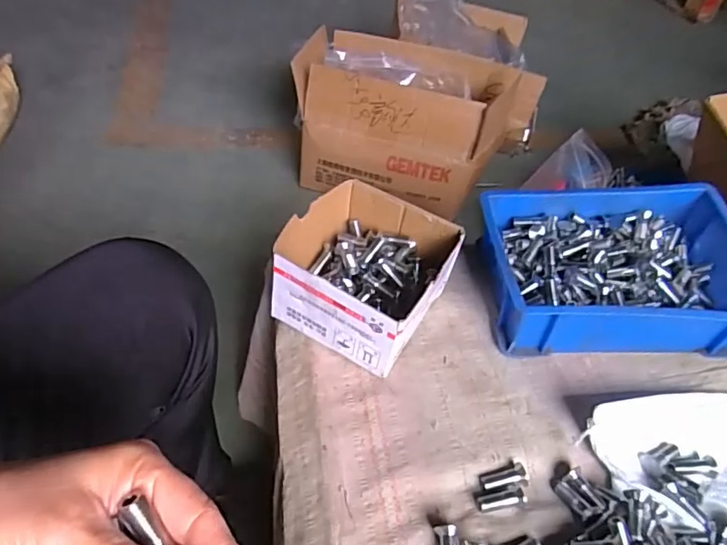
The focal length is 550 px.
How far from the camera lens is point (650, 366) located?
0.542m

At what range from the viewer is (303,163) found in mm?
1153

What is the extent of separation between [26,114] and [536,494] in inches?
52.76

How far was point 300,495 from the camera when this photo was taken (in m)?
0.421

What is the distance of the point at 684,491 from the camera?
1.465 feet

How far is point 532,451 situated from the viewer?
460 mm

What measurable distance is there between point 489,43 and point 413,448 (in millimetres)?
1106

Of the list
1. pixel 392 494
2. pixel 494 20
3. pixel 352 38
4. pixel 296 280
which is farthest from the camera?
pixel 494 20

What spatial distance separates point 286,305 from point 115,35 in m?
1.483

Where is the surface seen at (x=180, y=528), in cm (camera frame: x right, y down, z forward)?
(-7.5, 10.5, 22.4)

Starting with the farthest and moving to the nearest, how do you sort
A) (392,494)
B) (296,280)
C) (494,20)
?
1. (494,20)
2. (296,280)
3. (392,494)

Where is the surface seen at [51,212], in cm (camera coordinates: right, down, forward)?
(-60.8, -11.7, 106.5)

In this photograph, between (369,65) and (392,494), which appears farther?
(369,65)

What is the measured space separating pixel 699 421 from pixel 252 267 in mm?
774

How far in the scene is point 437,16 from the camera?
1.247 m

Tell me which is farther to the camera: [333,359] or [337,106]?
[337,106]

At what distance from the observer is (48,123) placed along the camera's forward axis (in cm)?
124.5

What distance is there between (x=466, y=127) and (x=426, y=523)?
0.783 meters

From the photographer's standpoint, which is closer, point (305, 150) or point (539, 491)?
point (539, 491)

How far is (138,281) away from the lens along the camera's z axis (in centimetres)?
38.6

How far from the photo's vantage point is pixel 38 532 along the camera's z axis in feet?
0.648

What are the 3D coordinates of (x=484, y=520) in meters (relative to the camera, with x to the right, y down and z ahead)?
(0.092, 0.189, 0.417)

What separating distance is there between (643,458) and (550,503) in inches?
3.96
